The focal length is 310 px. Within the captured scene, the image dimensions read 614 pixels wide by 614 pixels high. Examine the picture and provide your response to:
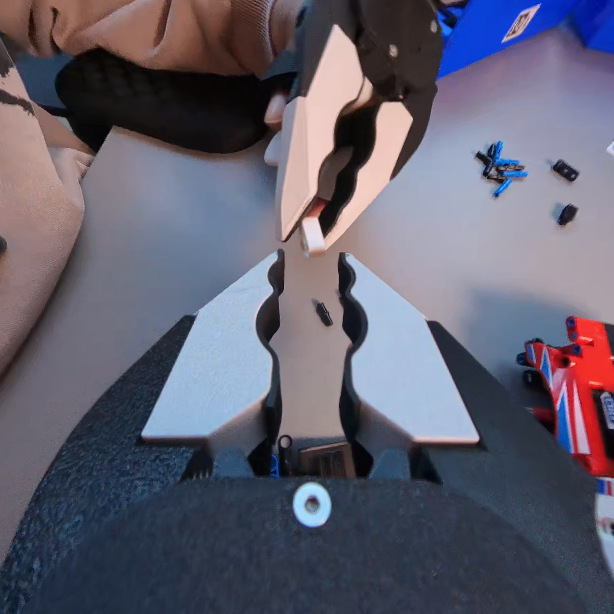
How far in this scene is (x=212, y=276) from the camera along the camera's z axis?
212mm

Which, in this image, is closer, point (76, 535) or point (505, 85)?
point (76, 535)

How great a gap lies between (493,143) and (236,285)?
1.030ft

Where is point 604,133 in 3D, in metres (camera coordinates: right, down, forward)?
(0.315, -0.186, 0.313)

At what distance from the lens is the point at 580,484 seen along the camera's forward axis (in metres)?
0.148

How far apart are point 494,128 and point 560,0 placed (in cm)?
20.9

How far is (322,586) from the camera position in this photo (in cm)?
4.5

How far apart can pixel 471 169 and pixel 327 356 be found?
0.221 m

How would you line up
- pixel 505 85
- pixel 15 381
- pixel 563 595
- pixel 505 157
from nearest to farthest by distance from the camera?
pixel 563 595 < pixel 15 381 < pixel 505 157 < pixel 505 85

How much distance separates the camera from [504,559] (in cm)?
4.6

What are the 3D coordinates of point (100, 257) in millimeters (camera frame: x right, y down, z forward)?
(-137, -35, 209)

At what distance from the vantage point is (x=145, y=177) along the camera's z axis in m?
0.236

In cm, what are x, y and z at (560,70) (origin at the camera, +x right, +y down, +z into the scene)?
(30.4, -28.6, 34.8)

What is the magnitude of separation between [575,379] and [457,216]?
0.476 feet

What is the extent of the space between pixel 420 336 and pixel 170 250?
186 millimetres

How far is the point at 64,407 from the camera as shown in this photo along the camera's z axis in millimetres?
177

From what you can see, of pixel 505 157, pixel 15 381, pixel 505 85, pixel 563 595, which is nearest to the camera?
pixel 563 595

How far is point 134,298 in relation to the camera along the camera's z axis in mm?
202

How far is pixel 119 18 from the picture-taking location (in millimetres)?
221

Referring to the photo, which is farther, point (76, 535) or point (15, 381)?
point (15, 381)

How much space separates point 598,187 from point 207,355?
38.2cm

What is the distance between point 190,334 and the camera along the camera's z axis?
0.089 metres
